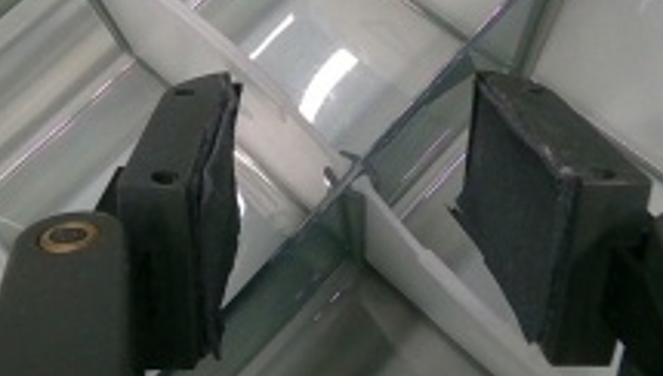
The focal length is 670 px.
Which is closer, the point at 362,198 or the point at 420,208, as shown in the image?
the point at 362,198

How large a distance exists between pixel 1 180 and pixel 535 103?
10.6 centimetres

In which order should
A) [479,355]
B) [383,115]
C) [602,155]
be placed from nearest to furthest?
[602,155], [479,355], [383,115]

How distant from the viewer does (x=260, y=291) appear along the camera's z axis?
8.2cm

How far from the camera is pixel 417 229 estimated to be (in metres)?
0.125

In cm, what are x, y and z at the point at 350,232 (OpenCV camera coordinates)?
(0.3, 0.7, 10.8)

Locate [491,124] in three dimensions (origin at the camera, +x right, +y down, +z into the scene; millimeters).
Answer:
(19, -8, 82)

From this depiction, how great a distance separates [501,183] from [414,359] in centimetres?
4.8

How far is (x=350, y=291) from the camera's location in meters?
0.122

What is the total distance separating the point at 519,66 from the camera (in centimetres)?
12.7

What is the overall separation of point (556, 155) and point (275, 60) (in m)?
0.081

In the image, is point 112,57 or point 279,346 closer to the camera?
point 279,346

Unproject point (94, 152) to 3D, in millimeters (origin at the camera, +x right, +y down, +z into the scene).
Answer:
(-48, -7, 134)

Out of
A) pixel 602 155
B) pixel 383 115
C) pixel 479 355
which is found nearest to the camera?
pixel 602 155

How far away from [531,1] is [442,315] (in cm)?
5.1

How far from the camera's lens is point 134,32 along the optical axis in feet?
0.409

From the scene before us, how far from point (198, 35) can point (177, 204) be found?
0.126 ft

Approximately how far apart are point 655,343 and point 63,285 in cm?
5.3

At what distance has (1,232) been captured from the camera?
0.130m

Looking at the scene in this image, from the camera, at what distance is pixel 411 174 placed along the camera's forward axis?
127 millimetres

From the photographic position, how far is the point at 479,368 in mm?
117

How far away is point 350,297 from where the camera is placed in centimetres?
12.2

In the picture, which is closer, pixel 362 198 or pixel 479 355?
pixel 362 198
